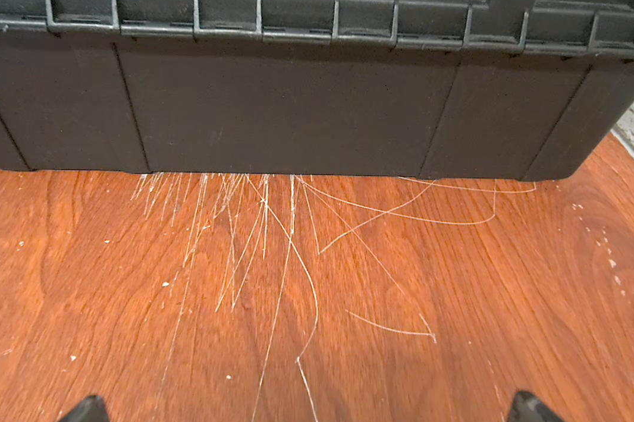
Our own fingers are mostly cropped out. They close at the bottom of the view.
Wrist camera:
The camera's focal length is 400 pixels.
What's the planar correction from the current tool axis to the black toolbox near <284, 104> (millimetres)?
Shift 20 mm left and 32 mm up.
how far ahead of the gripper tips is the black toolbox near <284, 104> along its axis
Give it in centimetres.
15 cm in the pointing direction.
